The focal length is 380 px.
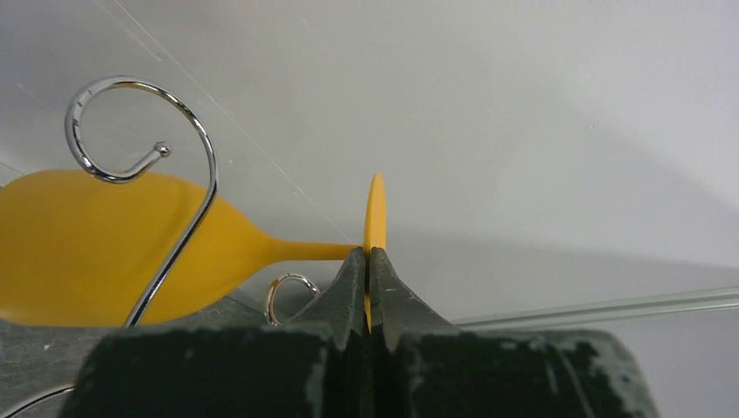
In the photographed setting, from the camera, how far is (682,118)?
34.0 cm

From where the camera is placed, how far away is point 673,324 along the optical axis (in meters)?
0.656

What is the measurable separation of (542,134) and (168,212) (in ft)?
1.067

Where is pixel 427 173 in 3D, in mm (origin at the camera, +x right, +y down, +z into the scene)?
(55, -39, 401)

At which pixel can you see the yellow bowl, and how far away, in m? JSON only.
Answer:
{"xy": [78, 248], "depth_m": 0.138}

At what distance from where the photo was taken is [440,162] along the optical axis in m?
0.387

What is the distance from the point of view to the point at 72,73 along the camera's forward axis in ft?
0.966

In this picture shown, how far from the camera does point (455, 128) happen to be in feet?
1.149

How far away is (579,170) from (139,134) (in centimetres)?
44.0

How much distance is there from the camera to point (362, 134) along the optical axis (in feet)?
1.161

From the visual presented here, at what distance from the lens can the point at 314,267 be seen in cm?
59.2

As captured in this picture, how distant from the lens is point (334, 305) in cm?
8.9

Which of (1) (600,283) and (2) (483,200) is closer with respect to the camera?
(2) (483,200)

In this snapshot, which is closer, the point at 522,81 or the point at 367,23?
the point at 367,23

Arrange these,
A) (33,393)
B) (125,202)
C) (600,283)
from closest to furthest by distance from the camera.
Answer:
(125,202), (33,393), (600,283)

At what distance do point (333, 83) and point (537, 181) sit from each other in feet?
0.811

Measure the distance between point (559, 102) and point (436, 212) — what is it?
18.6cm

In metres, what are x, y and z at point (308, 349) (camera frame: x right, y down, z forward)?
(-0.006, 0.012, 0.033)
